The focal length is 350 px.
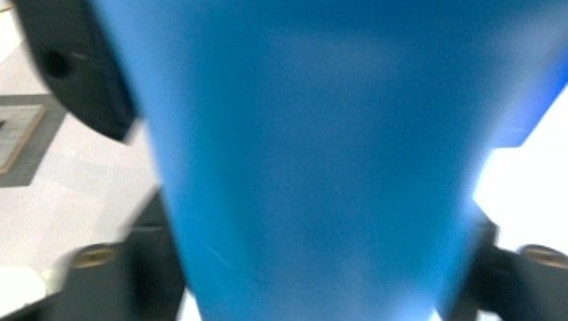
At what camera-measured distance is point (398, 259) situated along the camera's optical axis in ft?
0.212

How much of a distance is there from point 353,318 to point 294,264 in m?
0.021

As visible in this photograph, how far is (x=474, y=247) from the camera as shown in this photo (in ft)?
0.257

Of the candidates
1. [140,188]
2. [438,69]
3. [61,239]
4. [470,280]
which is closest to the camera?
[438,69]

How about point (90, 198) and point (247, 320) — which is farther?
point (90, 198)

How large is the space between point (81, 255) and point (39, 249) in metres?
0.309

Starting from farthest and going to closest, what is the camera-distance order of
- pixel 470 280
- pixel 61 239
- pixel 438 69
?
pixel 61 239 > pixel 470 280 > pixel 438 69

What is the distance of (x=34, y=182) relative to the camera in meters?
0.371

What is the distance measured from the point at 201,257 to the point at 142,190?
0.329 meters

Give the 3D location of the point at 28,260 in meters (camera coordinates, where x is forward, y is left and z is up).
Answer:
(0.299, 0.234, -0.092)

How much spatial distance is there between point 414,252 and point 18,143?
506mm

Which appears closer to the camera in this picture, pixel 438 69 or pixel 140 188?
pixel 438 69

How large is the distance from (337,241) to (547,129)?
49.0 cm

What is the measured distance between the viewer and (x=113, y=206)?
349 millimetres

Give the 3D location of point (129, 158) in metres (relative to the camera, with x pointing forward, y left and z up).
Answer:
(0.404, 0.185, 0.003)

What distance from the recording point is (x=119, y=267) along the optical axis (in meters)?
0.066

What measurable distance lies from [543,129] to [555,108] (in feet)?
0.205

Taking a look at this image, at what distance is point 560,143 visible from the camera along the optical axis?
0.420 meters

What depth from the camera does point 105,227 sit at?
0.329m

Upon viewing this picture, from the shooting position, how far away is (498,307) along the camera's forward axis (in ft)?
0.239

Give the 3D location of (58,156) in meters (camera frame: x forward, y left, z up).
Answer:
(0.402, 0.272, 0.005)

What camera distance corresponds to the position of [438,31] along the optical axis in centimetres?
5.1

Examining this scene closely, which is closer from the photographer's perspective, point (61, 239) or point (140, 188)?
point (61, 239)
